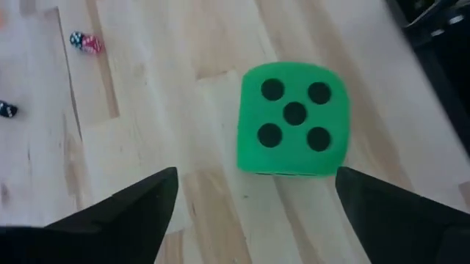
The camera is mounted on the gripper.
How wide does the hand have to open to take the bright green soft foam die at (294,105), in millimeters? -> 74
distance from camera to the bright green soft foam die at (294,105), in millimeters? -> 161
